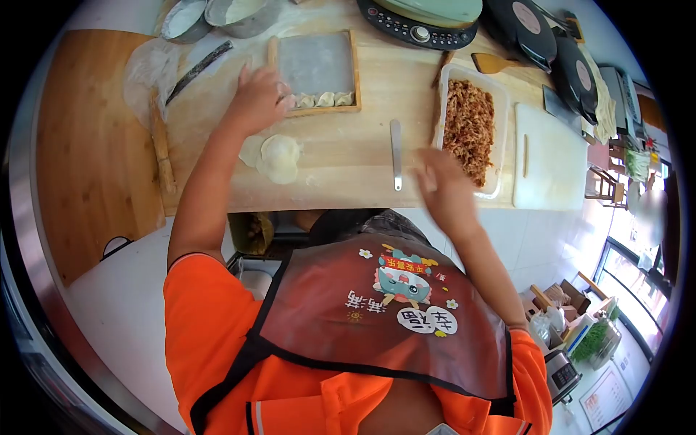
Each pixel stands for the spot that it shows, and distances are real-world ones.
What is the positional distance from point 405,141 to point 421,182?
6.92 inches

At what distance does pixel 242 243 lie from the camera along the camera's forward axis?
111.6cm

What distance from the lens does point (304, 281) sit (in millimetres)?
222

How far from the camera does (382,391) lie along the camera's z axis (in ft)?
0.451

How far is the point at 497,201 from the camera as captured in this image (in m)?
0.465

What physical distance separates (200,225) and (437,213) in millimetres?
352

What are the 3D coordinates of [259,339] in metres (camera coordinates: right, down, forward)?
(-0.066, 0.092, 0.159)

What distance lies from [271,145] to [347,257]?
325 mm

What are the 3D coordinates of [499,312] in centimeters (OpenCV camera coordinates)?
(24.9, 13.1, 26.1)

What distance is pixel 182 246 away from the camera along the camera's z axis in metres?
0.282

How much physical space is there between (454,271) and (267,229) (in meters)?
0.936

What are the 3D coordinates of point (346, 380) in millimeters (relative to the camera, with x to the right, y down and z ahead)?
(6, 114, 138)

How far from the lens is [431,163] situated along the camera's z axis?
0.305 meters

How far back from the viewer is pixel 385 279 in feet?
0.852

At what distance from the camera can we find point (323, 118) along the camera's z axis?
1.412ft

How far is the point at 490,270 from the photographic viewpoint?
0.883 feet
